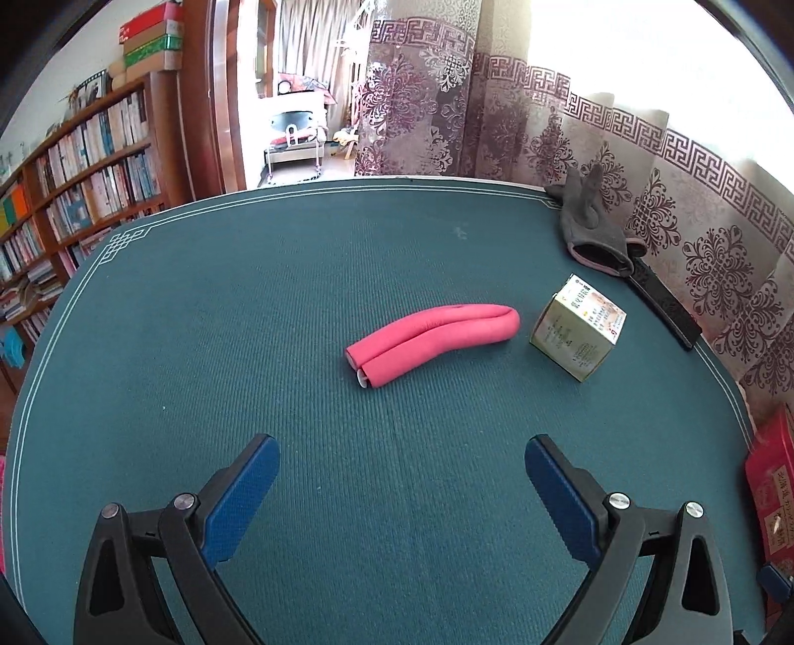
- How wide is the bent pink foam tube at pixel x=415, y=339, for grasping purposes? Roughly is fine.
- 29mm.
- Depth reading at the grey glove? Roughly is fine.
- 268mm.
